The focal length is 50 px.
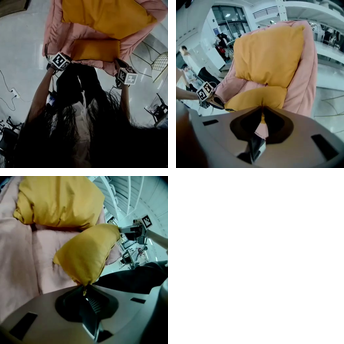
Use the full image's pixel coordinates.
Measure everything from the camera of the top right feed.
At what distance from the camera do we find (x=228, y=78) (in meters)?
0.405

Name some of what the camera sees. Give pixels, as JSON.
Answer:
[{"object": "backrest", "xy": [309, 42]}]

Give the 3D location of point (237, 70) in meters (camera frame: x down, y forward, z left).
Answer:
(-0.113, 0.381, 0.182)

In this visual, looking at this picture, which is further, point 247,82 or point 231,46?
point 231,46

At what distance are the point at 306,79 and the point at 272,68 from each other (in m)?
0.155

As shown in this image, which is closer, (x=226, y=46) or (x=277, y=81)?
(x=277, y=81)

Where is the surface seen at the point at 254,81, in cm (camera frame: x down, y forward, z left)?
(-2.0, 35.6, 3.9)

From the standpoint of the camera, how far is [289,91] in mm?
191

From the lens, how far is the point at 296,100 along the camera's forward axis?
14.8cm

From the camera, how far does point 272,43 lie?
0.182 m

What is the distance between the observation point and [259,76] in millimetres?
282

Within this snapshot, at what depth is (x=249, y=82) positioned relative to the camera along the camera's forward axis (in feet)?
1.607

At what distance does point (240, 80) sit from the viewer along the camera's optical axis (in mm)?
460

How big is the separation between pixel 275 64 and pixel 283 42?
0.105m

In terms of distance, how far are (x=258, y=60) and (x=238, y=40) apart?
28.1 cm

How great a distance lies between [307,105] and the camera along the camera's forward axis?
118mm

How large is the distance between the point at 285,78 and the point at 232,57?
2253 millimetres

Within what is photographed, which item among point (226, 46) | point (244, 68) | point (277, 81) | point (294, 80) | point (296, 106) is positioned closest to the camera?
point (296, 106)
